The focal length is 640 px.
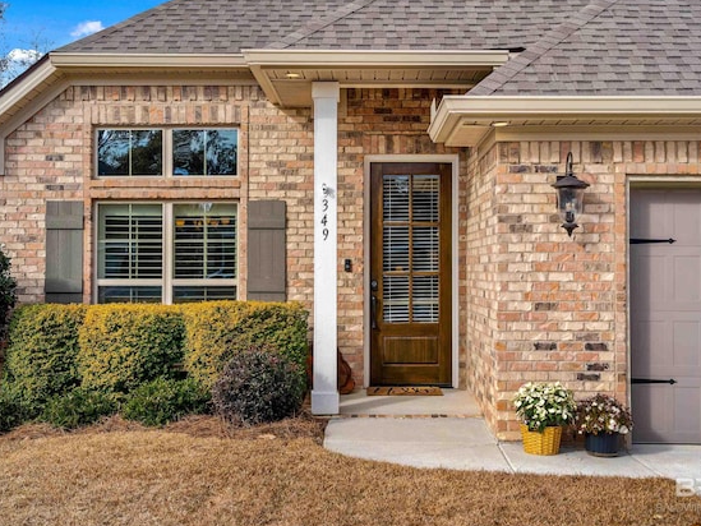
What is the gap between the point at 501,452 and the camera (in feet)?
15.5

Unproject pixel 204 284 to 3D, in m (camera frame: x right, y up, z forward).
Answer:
(-1.51, -0.22, 6.66)

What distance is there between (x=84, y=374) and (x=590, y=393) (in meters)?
4.35

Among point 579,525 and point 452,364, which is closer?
point 579,525

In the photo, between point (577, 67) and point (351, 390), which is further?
point (351, 390)

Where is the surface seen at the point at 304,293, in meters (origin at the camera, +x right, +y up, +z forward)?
(-0.47, -0.31, 6.60)

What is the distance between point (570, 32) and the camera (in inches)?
214

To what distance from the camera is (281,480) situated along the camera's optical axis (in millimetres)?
3982

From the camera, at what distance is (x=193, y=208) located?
21.9ft

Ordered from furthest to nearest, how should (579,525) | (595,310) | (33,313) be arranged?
(33,313), (595,310), (579,525)

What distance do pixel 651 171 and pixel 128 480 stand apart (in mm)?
4353

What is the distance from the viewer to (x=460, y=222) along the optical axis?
6644 millimetres

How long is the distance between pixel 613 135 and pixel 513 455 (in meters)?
2.54

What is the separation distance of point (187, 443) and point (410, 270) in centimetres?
302

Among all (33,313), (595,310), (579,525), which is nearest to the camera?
(579,525)

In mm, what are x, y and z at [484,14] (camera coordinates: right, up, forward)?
(1371, 2539, 6523)

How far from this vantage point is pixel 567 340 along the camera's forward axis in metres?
4.94

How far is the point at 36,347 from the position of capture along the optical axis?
5.85 meters

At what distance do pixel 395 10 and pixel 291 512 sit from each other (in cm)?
488

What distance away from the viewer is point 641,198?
5081 mm

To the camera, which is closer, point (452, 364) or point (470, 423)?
point (470, 423)

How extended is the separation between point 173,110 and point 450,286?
3.40m

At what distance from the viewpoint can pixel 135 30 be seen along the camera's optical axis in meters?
6.69
